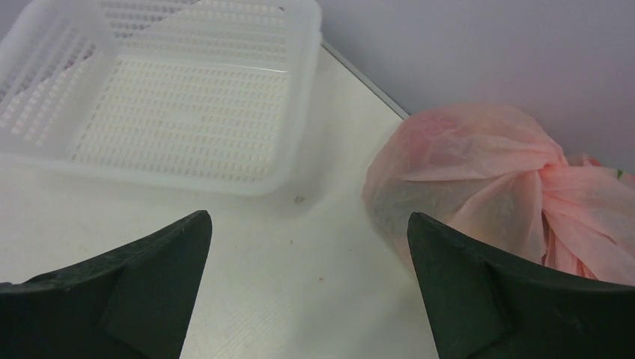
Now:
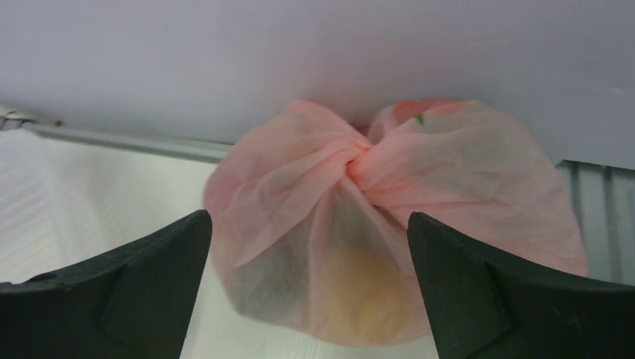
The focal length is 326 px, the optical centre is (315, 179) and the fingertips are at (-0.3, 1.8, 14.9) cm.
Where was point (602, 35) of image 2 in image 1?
out of view
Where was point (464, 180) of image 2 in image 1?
[628, 231]
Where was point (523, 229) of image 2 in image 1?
out of view
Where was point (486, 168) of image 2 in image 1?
out of view
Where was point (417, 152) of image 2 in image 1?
[604, 188]
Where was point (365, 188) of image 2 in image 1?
[545, 189]
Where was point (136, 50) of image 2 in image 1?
out of view
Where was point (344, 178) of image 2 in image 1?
[536, 172]
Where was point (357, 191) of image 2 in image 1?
[540, 187]
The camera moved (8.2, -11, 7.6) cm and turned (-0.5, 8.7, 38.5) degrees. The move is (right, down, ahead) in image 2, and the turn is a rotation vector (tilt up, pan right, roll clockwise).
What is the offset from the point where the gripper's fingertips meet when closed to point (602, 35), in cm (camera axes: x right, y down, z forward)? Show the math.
Match in image 1: out of view, so can't triangulate
Estimated depth ~ 18.8 cm
Right of the camera ~ 16.8 cm
Down from the camera ~ -8.4 cm
From the fingertips = (right, down, depth) - fingertips = (16.8, -8.4, 18.8) - (-0.3, 1.8, 14.9) = (17.1, -10.2, 3.9) cm
Would closing now pinch that exact spot? no
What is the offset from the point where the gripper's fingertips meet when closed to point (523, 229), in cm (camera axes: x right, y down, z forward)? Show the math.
Match in image 1: out of view, so can't triangulate
Estimated depth ~ 19.1 cm
Right of the camera ~ 12.4 cm
Down from the camera ~ 3.0 cm
From the fingertips = (right, down, depth) - fingertips = (12.4, 3.0, 19.1) - (-0.3, 1.8, 14.9) = (12.7, 1.2, 4.2) cm
Would closing now pinch that exact spot? no
